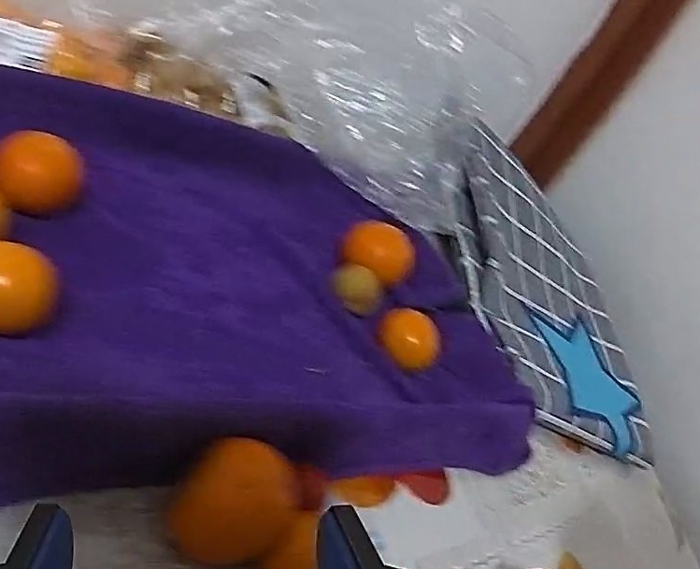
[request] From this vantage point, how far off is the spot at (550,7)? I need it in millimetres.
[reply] The depth is 633 millimeters.
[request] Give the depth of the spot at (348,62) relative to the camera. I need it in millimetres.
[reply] Roughly 411 millimeters from the viewpoint.
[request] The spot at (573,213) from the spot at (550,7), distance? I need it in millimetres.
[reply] Estimated: 269 millimeters.
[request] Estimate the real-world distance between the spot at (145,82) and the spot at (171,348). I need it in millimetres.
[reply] Looks like 221 millimeters.
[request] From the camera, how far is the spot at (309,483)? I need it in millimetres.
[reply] Depth: 195 millimeters.
